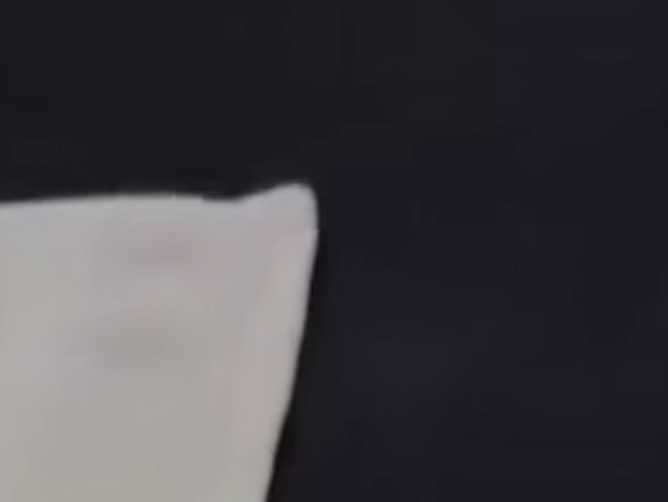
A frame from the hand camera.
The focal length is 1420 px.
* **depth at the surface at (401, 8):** 431 millimetres
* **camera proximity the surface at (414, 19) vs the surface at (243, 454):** the surface at (243, 454)
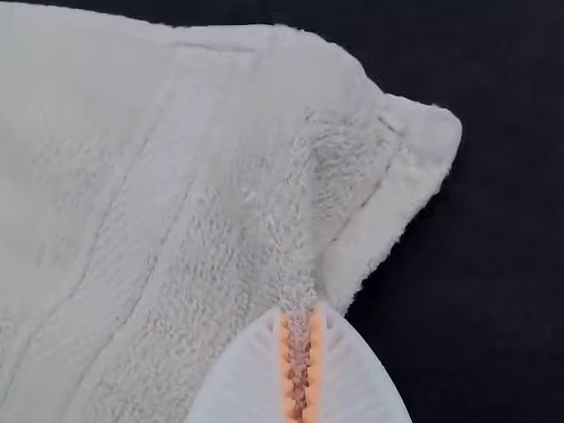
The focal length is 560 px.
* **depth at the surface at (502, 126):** 148 millimetres
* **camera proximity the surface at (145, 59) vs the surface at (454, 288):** the surface at (454, 288)
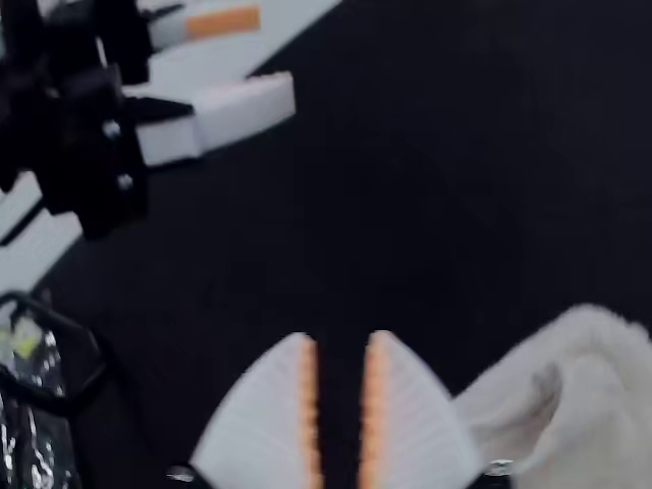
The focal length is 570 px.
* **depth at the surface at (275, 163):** 412 millimetres
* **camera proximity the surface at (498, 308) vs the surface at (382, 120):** the surface at (498, 308)
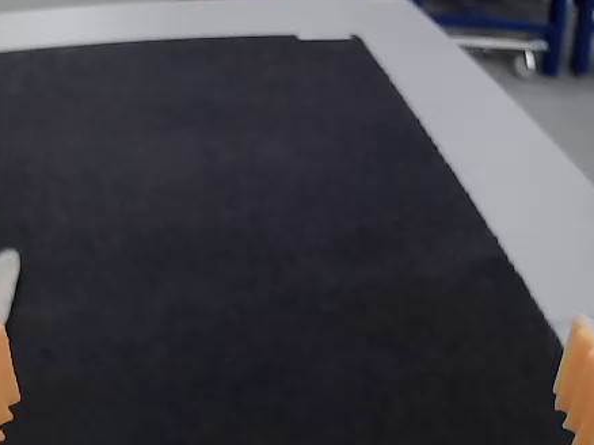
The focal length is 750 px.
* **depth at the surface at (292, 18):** 1027 millimetres
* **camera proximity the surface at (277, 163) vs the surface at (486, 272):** the surface at (486, 272)
